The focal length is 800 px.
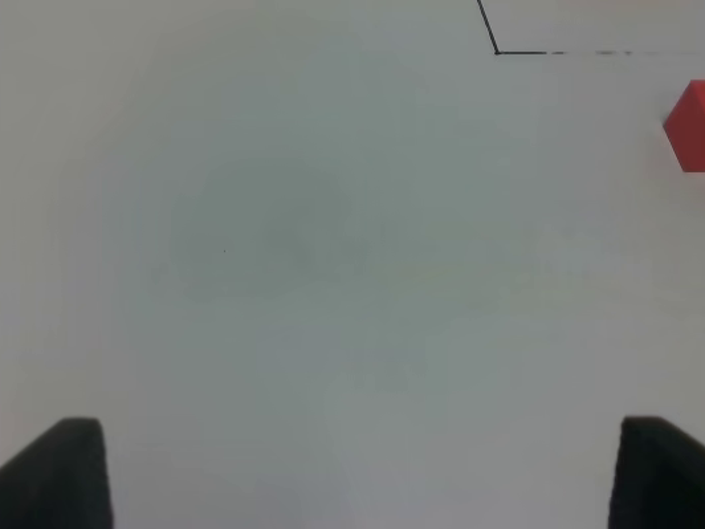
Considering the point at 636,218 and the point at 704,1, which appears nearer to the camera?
the point at 636,218

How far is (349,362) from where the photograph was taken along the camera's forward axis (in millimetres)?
397

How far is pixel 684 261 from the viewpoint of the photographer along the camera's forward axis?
454 mm

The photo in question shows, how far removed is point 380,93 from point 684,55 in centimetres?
22.0

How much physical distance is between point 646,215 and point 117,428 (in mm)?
314

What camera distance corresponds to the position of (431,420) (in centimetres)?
38.3

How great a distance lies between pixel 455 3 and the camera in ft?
1.883

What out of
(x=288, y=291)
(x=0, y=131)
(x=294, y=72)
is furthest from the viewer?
(x=294, y=72)

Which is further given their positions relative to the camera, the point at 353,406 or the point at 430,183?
the point at 430,183

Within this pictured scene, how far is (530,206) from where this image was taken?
46.8 cm

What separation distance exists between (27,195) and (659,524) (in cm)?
40.2

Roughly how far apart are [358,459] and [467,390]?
6.5cm

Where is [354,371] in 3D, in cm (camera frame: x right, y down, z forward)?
(0.1, 5.3, 39.4)

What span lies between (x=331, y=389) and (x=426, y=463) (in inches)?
2.21

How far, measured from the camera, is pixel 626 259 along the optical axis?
451 millimetres

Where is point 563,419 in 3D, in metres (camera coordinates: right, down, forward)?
(0.101, 0.074, 0.390)

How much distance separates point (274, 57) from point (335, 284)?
0.182 meters

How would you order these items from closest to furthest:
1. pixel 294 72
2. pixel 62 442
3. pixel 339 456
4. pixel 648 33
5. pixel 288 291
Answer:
1. pixel 62 442
2. pixel 339 456
3. pixel 288 291
4. pixel 294 72
5. pixel 648 33

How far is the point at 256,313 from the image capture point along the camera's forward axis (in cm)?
40.8

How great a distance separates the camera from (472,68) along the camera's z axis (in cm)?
53.5

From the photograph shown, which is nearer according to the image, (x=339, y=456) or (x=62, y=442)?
(x=62, y=442)

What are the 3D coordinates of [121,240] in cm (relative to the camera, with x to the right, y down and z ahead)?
(-12.3, -1.3, 42.7)

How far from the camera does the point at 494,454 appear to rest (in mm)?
376
